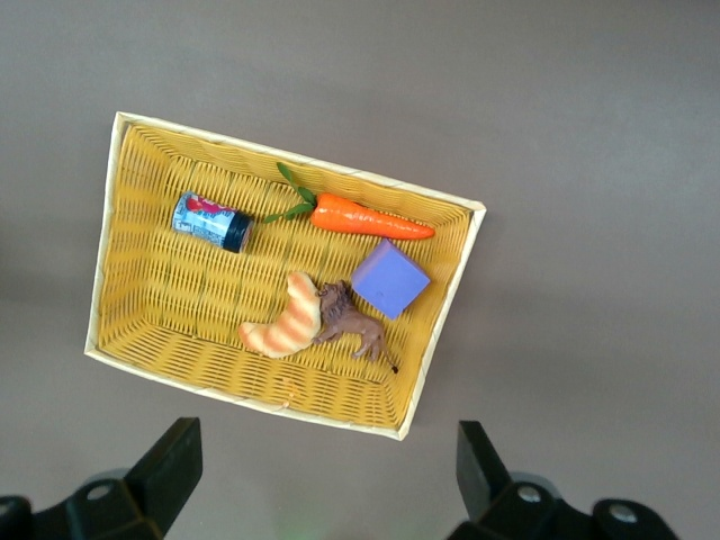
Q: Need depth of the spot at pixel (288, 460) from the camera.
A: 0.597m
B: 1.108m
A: A
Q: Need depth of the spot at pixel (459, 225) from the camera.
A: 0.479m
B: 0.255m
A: A
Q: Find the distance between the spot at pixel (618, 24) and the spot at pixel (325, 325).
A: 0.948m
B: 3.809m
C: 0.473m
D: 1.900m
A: C
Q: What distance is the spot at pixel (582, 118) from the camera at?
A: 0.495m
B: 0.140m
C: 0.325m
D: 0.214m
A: A
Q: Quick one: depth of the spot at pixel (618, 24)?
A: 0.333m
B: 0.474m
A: B
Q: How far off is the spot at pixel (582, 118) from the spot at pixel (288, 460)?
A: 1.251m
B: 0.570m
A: B
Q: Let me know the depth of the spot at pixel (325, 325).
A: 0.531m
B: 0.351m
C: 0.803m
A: A
